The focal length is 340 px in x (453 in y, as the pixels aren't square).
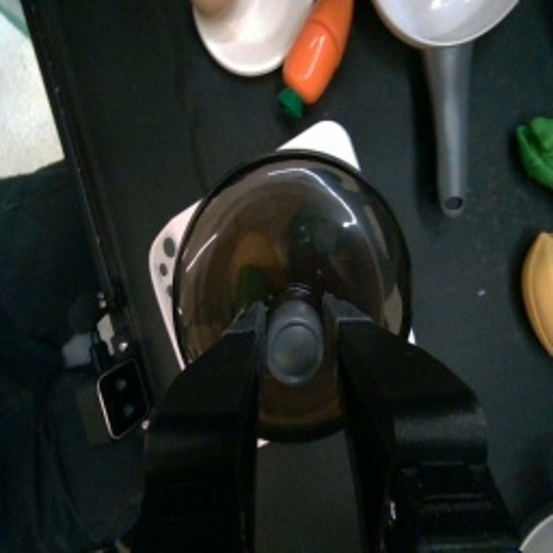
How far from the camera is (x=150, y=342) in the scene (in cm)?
35.1

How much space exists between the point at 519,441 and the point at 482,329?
0.266ft

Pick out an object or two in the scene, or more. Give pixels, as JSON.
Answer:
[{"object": "glass pot lid", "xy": [288, 258]}]

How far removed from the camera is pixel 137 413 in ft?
1.108

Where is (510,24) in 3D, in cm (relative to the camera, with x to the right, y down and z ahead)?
(18.4, -14.8, 26.5)

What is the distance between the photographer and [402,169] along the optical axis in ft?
0.946

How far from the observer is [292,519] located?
343mm

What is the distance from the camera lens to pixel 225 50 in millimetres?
304

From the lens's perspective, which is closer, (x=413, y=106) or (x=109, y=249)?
(x=413, y=106)

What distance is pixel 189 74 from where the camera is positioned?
31.7cm

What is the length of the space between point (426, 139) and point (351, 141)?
6.3 cm

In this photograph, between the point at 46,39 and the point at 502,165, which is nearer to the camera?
the point at 502,165

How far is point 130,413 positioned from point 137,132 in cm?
20.7

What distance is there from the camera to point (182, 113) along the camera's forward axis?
322mm

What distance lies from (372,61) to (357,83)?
0.018 metres

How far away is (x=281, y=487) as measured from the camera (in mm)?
341

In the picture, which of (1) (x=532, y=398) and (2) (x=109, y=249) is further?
(2) (x=109, y=249)

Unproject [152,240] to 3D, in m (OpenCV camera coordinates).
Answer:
(-0.126, -0.025, 0.338)
